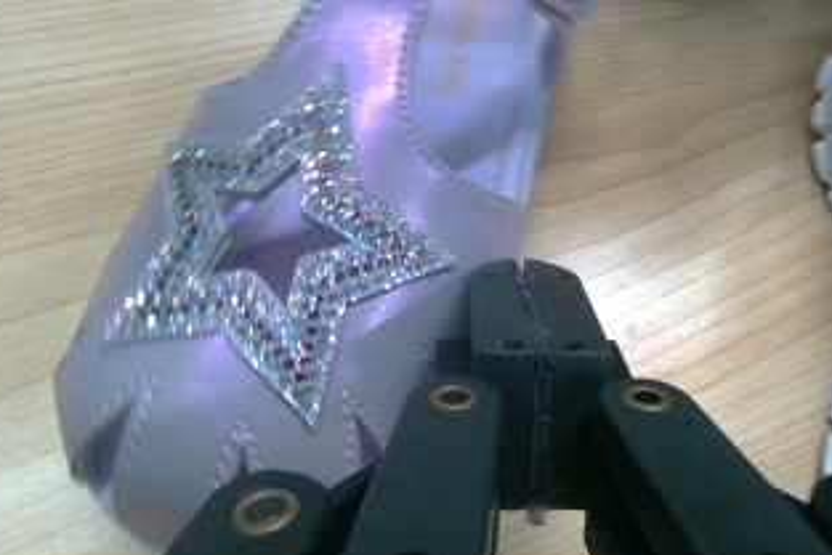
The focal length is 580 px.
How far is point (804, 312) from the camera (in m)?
0.157
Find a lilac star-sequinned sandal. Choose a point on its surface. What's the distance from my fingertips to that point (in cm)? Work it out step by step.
Where the fingertips would meet: pixel (505, 293), depth ~ 10.8 cm
Lilac star-sequinned sandal: pixel (330, 205), depth ~ 9.7 cm
Ahead = object depth - fingertip depth = 9.7 - 10.8 = -1.1 cm
Right of the fingertips ~ -3.0 cm
Down from the fingertips ~ -1.4 cm
Distance = sqrt(ahead**2 + right**2 + down**2) = sqrt((-1.1)**2 + (-3.0)**2 + (-1.4)**2) = 3.5 cm
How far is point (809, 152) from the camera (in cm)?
18.0
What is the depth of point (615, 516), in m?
0.077
